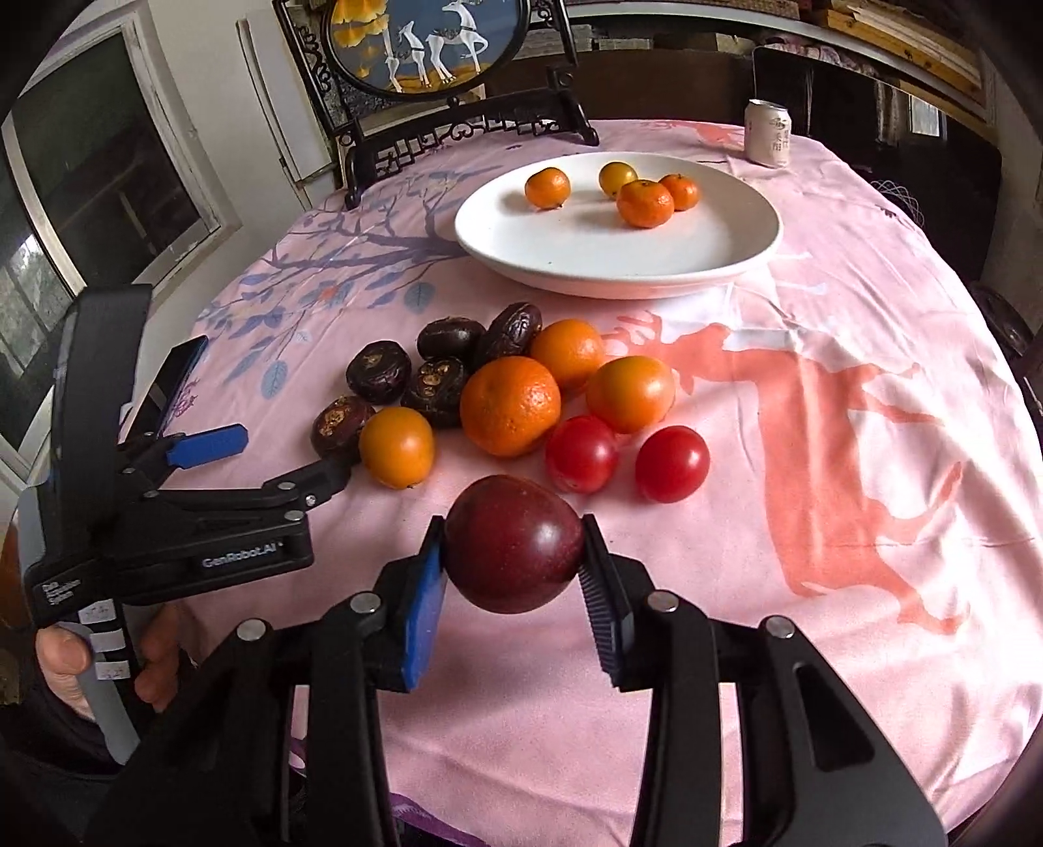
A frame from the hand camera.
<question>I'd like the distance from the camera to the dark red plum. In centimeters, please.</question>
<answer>10.0 cm.</answer>
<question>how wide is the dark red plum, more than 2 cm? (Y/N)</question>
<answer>Y.</answer>
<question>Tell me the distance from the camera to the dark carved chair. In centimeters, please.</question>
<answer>49.2 cm.</answer>
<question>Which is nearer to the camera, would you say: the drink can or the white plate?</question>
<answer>The white plate.</answer>
